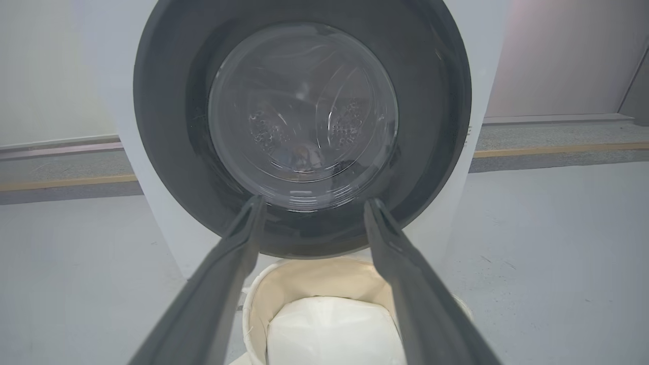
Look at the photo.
The door at pixel (304, 116) to pixel (527, 39), how far? Tell me briefly.
The distance is about 151.0 cm.
which is deeper the door at pixel (304, 116) or the basket at pixel (314, 279)
Tell me briefly.
Farther: the basket
From the camera's point of view, is pixel (356, 248) more than 80 cm away? Return a boolean.
false
Is pixel (596, 350) nearer the camera than pixel (151, 23) is? Return a boolean.
false
Find the depth of pixel (590, 14). Tell me briefly.
It's roughly 120.0 cm from the lens.
Roughly how much farther back than pixel (314, 158) is pixel (572, 156)? Tell me briefly.
80.6 cm.
I want to know how far pixel (527, 39) is from the camera. Tell me briefly.
It's roughly 124.7 cm from the lens.
Estimate, in the real 3D scene, the distance from pixel (314, 158) to the basket at pixel (314, 279). Tell me briefly.
26.7 cm or so.
